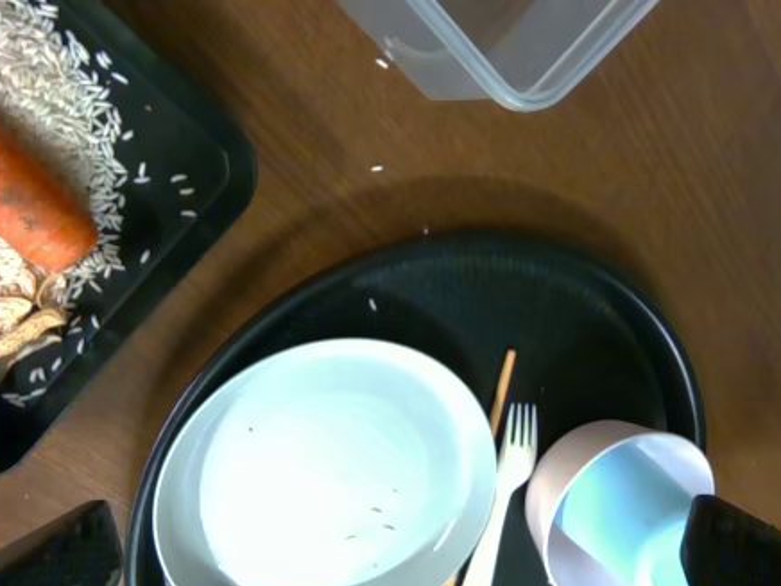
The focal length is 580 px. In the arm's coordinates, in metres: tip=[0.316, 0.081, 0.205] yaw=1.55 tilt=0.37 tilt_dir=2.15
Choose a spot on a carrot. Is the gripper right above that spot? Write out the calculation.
Carrot: pixel (29, 206)
Where the gripper would land: (273, 288)
Gap right in the picture ≈ -0.096 m
Gap up in the picture ≈ 0.042 m
Picture right, in the arm's axes = (cos(yaw), sin(yaw)) = (cos(1.55), sin(1.55)) = (0.021, 1.000)
Picture up, in the arm's axes = (-sin(yaw), cos(yaw)) = (-1.000, 0.021)
Move = gap right × picture right + gap up × picture up = -0.096 × (0.021, 1.000) + 0.042 × (-1.000, 0.021) = (-0.044, -0.095) m
Goal = tip + move = (0.316, 0.081) + (-0.044, -0.095) = (0.272, -0.014) m
Distance to move = √((-0.044)² + (-0.095)²) = 0.105 m
Lined up (within 0.02 m)? 0.105 ≥ 0.02, so no
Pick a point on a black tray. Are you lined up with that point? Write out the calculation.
Black tray: pixel (463, 294)
Where the gripper would land: (273, 288)
Gap right in the picture ≈ 0.103 m
Gap up in the picture ≈ -0.008 m
Picture right, in the arm's axes = (cos(yaw), sin(yaw)) = (cos(1.55), sin(1.55)) = (0.021, 1.000)
Picture up, in the arm's axes = (-sin(yaw), cos(yaw)) = (-1.000, 0.021)
Move = gap right × picture right + gap up × picture up = 0.103 × (0.021, 1.000) + (-0.008) × (-1.000, 0.021) = (0.010, 0.103) m
Goal = tip + move = (0.316, 0.081) + (0.010, 0.103) = (0.326, 0.184) m
Distance to move = √(0.010² + 0.103²) = 0.103 m
Lined up (within 0.02 m)? 0.103 ≥ 0.02, so no
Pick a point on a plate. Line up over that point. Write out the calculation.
Plate: pixel (323, 499)
Where the gripper would land: (273, 288)
Gap right in the picture ≈ 0.023 m
Gap up in the picture ≈ -0.124 m
Picture right, in the arm's axes = (cos(yaw), sin(yaw)) = (cos(1.55), sin(1.55)) = (0.021, 1.000)
Picture up, in the arm's axes = (-sin(yaw), cos(yaw)) = (-1.000, 0.021)
Move = gap right × picture right + gap up × picture up = 0.023 × (0.021, 1.000) + (-0.124) × (-1.000, 0.021) = (0.124, 0.020) m
Goal = tip + move = (0.316, 0.081) + (0.124, 0.020) = (0.440, 0.101) m
Distance to move = √(0.124² + 0.020²) = 0.126 m
Already lined up (within 0.02 m)? 0.126 ≥ 0.02, so no
